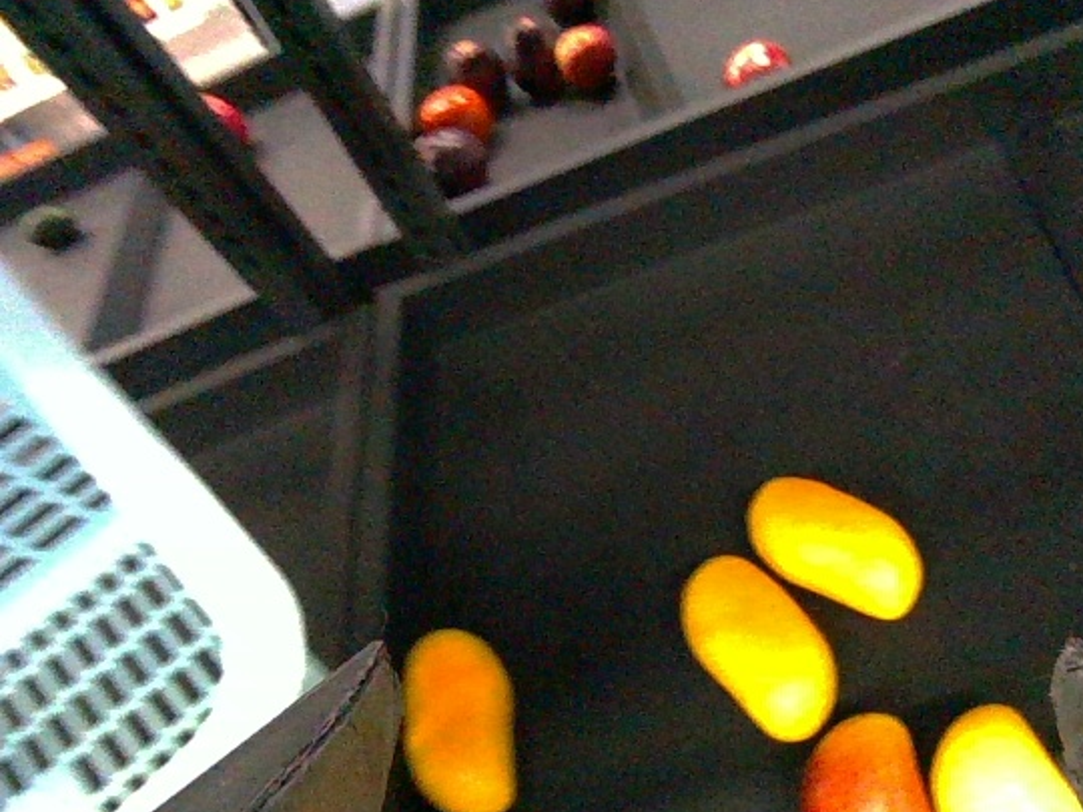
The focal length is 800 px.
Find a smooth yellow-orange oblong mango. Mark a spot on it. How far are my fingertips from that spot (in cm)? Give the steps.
Where the fingertips would meet: pixel (705, 664), depth ≈ 10.0 cm
Smooth yellow-orange oblong mango: pixel (759, 644), depth ≈ 44.8 cm
Forward = object depth - fingertip depth = 44.8 - 10.0 = 34.8 cm
Right of the fingertips ≈ 5.7 cm
Down from the fingertips ≈ 6.7 cm
Distance = √(forward² + right² + down²) = √(34.8² + 5.7² + 6.7²) = 35.9 cm
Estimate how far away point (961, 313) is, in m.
0.594
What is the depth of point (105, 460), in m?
0.232
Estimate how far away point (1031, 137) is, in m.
0.658
